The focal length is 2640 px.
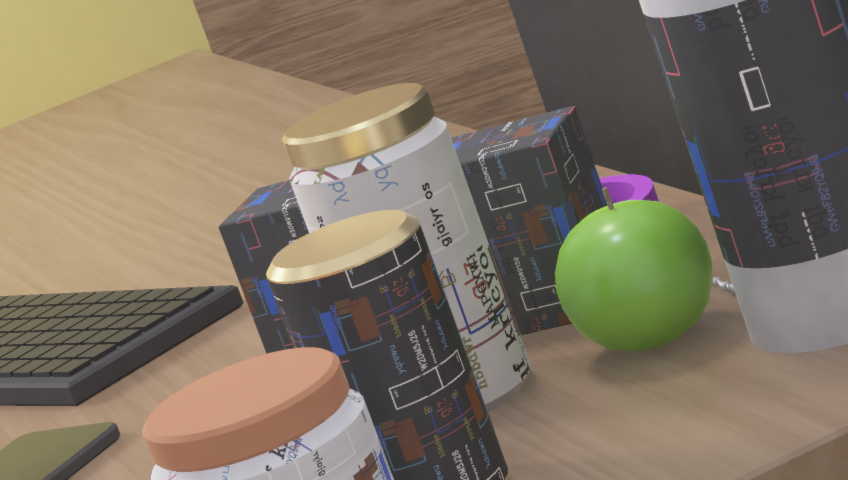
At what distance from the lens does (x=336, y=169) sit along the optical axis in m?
1.159

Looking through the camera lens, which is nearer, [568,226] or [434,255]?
[434,255]

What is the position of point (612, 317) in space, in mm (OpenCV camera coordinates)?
(84, 34, 1170)

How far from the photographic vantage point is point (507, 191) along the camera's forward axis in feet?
4.125

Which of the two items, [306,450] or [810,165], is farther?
[810,165]

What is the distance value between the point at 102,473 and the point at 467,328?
23.0cm

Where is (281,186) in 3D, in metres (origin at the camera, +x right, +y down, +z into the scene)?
(-0.073, -0.027, 1.343)

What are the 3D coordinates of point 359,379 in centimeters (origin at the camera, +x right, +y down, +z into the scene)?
(-2.6, 5.6, 105.5)

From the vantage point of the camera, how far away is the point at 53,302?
160.2cm

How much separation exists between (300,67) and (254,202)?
119.97 inches

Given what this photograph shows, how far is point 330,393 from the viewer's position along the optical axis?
977 mm

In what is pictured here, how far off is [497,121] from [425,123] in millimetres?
3203

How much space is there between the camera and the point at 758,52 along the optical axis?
3.558 feet

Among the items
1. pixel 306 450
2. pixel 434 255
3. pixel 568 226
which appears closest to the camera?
pixel 306 450

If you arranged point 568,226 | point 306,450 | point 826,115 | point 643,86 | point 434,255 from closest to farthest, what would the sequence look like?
point 306,450 < point 826,115 < point 434,255 < point 568,226 < point 643,86

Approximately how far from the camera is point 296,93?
6.763ft

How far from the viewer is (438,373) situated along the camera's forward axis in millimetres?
1062

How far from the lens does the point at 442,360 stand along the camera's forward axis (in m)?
1.064

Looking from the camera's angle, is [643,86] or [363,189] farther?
[643,86]

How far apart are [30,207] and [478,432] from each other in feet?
3.200

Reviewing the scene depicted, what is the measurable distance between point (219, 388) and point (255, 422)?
2.08 inches

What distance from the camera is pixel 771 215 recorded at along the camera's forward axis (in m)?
1.108

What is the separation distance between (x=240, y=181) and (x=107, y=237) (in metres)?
0.100
